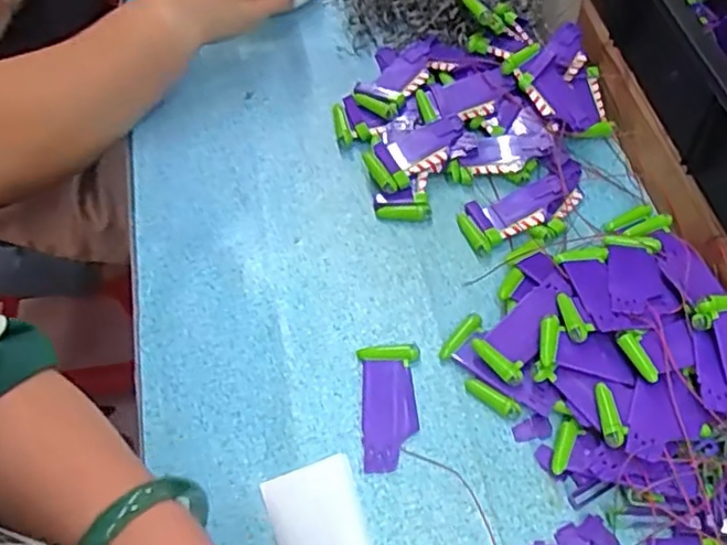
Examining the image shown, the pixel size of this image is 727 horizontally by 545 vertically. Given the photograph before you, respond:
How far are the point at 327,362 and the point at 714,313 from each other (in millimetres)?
274

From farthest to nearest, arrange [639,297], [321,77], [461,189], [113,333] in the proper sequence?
1. [113,333]
2. [321,77]
3. [461,189]
4. [639,297]

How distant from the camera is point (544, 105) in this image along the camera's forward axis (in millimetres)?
556

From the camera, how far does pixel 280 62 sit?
0.67m

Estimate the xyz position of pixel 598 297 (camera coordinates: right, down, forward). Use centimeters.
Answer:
(16.9, 1.8, 45.0)

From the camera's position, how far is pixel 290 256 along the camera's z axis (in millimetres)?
529

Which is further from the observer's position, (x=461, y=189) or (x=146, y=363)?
(x=461, y=189)

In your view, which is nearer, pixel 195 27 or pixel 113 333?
pixel 195 27

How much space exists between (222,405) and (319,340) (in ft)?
0.26

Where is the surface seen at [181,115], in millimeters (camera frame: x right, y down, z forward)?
(-159, -140, 626)

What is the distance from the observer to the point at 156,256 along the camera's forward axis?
536 millimetres

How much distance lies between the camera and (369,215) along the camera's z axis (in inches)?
21.48

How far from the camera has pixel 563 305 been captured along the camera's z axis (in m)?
0.45

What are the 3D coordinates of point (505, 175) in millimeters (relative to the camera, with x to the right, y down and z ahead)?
(121, -82, 547)

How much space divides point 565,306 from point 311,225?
0.705 ft

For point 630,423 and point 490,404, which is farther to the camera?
point 490,404

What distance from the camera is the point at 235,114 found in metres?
0.62

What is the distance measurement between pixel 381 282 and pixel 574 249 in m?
0.15

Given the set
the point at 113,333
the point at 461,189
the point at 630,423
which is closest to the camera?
the point at 630,423

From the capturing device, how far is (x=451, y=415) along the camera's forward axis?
0.45 meters

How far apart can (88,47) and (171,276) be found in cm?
19.7

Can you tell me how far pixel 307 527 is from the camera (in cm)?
41.0

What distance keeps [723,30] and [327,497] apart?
1.401ft
